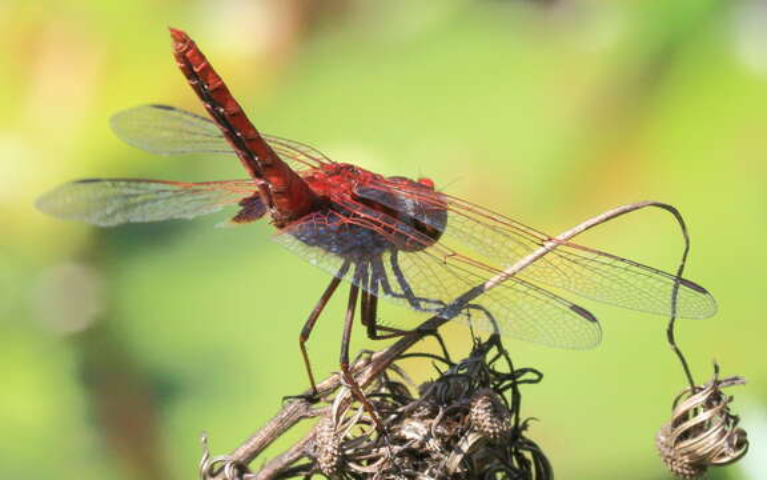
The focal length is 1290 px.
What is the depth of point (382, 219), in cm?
11.3
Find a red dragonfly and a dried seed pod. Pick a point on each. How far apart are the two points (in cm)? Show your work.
Red dragonfly: pixel (368, 227), depth ≈ 11.2 cm
Dried seed pod: pixel (490, 414), depth ≈ 10.0 cm
Gap across the image ≈ 1.7 cm
Depth gap = 11.2 - 10.0 = 1.2 cm
Distance = √(gap across the image² + depth gap²) = √(1.7² + 1.2²) = 2.1 cm
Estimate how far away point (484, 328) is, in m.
0.103
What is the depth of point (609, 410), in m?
0.130
